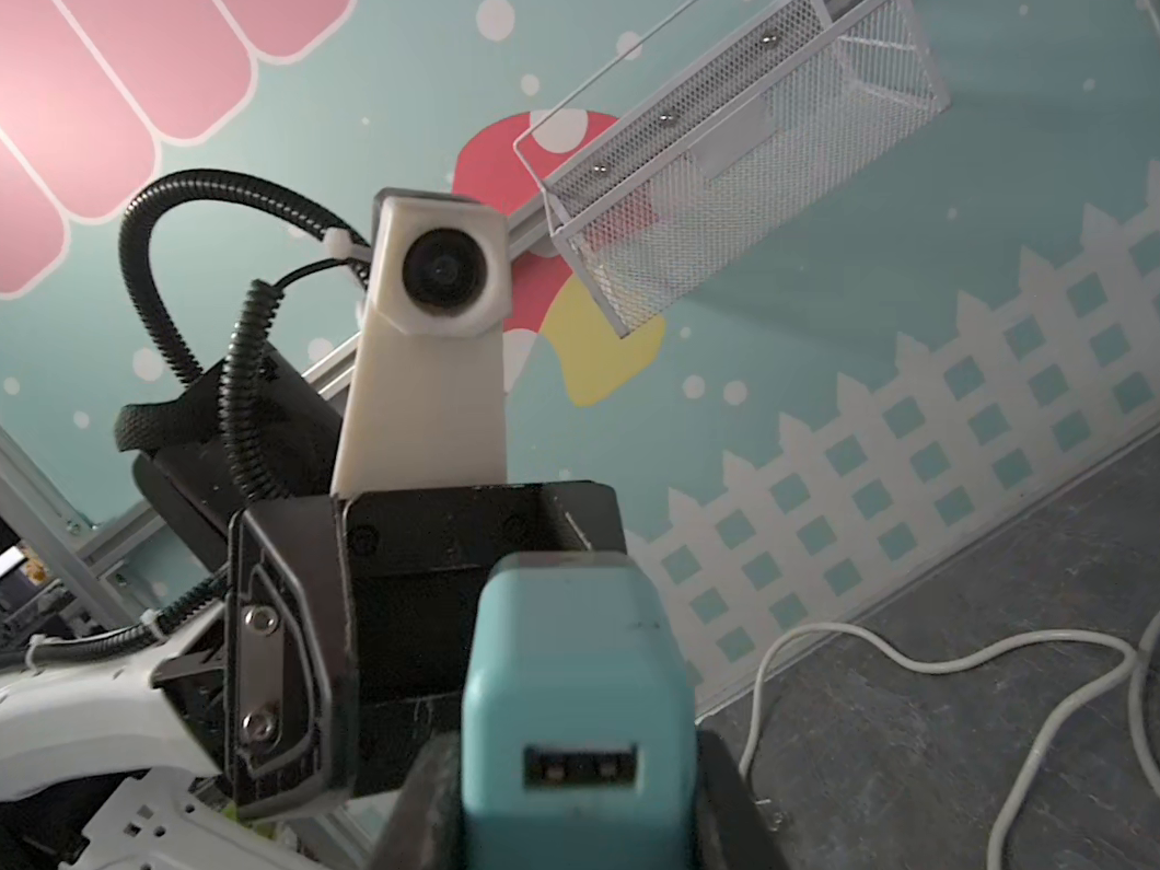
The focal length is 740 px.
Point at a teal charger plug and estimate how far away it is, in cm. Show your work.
Position in the image: (580, 682)
Edges: (463, 803), (692, 803)
Apparent span = 692 - 463 = 229 px
Physical span ≈ 2.4 cm
Distance = focal length · physical span / apparent span = 740 · 2.4 / 229 = 7.8 cm
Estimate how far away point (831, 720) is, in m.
0.558
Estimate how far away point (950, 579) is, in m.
0.596
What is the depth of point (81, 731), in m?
0.340
